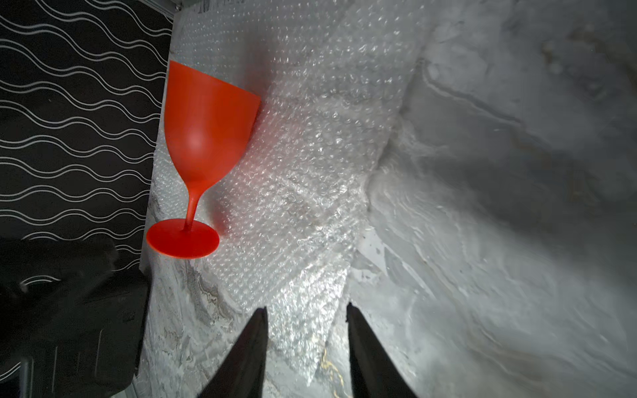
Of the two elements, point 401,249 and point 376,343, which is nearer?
point 376,343

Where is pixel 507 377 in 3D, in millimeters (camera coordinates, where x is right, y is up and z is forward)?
(101, -86, 113)

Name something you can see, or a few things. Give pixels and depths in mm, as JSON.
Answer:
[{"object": "red goblet", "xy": [206, 130], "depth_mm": 195}, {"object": "flattened bubble wrap sheet", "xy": [310, 172], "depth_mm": 195}]

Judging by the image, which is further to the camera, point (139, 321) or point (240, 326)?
point (139, 321)

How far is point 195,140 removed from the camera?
0.196 metres

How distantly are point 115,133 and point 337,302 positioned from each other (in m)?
0.509

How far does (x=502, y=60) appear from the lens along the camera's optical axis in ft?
0.391

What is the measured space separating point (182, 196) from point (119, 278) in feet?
0.686

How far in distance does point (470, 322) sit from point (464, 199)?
0.064 metres

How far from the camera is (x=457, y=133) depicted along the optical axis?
0.427ft

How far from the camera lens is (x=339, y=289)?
0.174 m

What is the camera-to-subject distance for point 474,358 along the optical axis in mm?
122

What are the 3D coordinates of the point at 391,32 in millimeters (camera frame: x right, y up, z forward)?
(57, 106, 156)

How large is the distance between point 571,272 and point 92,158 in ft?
2.035

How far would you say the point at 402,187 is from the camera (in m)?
0.148

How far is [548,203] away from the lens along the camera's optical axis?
10.7 cm

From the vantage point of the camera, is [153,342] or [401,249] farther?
[153,342]

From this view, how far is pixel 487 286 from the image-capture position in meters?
0.120
